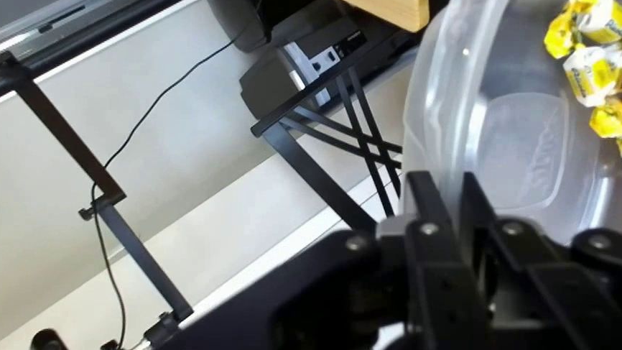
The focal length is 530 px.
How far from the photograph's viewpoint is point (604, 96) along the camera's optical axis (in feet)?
0.66

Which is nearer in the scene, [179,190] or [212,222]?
[212,222]

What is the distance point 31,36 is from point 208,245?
6.297 feet

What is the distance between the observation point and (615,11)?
0.19 metres

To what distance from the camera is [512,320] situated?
110mm

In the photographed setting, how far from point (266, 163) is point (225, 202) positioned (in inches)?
6.76

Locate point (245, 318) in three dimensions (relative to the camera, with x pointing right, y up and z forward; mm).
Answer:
(-12, -26, 97)

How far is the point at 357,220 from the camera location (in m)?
1.09

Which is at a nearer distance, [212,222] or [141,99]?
[212,222]

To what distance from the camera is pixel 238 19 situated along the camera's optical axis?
2.04m

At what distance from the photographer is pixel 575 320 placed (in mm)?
86

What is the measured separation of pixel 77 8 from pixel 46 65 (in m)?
2.46

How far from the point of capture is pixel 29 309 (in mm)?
2027

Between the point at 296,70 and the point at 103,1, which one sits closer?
the point at 296,70

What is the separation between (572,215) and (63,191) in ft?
6.94

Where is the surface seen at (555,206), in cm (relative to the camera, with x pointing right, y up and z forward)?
(10.6, -1.4, 22.3)

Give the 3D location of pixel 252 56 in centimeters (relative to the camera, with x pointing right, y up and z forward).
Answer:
(-24.8, 50.8, 226.8)

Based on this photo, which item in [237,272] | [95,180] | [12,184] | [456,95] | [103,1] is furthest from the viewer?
[103,1]

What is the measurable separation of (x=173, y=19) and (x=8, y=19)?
1159 millimetres

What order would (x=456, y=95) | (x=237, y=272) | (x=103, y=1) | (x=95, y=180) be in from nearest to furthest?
1. (x=456, y=95)
2. (x=95, y=180)
3. (x=237, y=272)
4. (x=103, y=1)

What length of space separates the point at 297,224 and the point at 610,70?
1482mm

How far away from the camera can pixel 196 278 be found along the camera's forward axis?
5.231 feet

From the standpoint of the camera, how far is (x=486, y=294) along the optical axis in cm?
12.9
